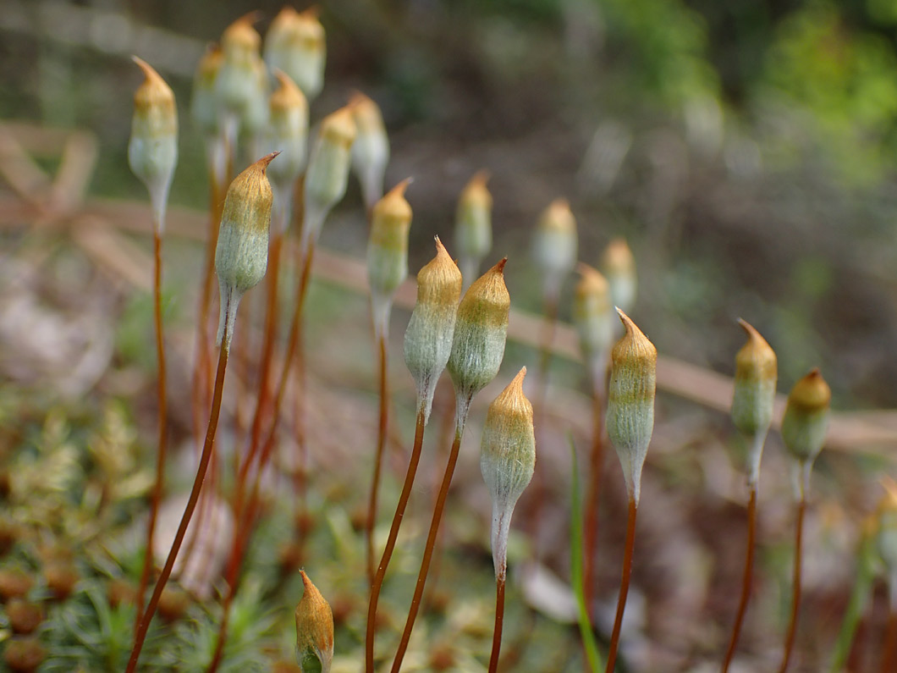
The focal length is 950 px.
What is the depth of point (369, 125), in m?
0.074
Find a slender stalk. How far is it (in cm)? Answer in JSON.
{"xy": [162, 431], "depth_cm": 5.4}
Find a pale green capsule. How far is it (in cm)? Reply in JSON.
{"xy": [242, 241], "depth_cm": 4.5}
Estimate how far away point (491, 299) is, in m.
0.044
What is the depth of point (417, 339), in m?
0.046
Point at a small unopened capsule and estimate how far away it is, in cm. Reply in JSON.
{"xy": [507, 460], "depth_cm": 4.5}
